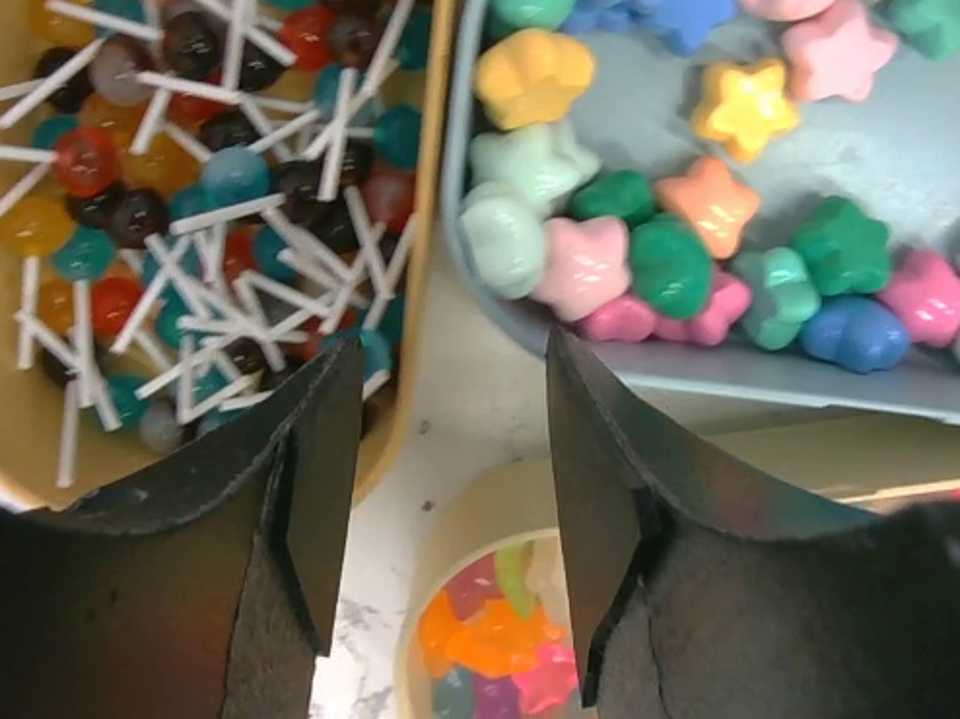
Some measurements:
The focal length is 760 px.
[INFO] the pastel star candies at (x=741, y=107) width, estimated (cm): 2
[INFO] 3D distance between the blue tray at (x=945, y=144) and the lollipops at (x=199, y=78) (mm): 174
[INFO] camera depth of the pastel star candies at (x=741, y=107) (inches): 7
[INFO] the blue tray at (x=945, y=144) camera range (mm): 181
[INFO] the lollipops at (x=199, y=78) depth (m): 0.16
